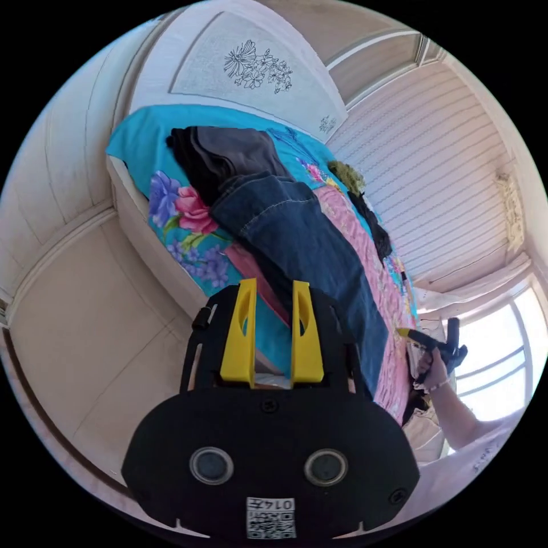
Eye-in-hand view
<question>Is it the case that the spot at pixel (x=282, y=405) is closer to the camera than the spot at pixel (x=180, y=351)?</question>
<answer>Yes.</answer>
<question>Compared with the spot at pixel (x=341, y=174), is the spot at pixel (x=196, y=225) closer to the camera?</question>
<answer>Yes.</answer>
<question>Is the spot at pixel (x=216, y=288) in front of the spot at pixel (x=335, y=240), as seen from the camera?</question>
<answer>Yes.</answer>
<question>Give me the depth of the spot at pixel (x=297, y=250). Report lengths in cm.</question>
<answer>27.6 cm.</answer>
